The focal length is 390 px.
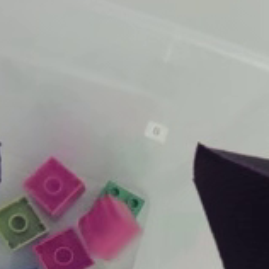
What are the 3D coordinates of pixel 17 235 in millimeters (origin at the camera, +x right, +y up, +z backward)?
(-82, -76, -267)

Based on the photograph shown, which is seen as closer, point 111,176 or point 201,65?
point 201,65

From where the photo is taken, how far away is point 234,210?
95 mm

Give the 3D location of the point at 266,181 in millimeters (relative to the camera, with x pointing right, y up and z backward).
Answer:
(28, -11, -79)

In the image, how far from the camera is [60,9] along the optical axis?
0.492ft

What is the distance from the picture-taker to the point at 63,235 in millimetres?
259

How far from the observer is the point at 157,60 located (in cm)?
16.4

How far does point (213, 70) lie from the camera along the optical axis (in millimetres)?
162

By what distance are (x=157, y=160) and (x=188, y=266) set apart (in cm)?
9.2

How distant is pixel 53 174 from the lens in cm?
27.8

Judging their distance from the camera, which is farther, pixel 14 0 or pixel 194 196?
pixel 194 196

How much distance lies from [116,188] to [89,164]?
0.04 metres

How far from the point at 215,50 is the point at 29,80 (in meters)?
0.21

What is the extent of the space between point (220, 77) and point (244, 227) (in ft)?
0.29

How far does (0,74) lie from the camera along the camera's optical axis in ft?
1.04

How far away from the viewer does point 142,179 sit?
1.033 feet

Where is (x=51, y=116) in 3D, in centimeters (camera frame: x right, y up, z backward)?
(-6.8, 1.4, -31.5)

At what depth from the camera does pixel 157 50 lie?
0.519 feet

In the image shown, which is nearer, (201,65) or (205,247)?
(201,65)

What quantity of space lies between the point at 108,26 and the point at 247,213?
3.84 inches

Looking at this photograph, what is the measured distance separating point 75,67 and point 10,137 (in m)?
0.15
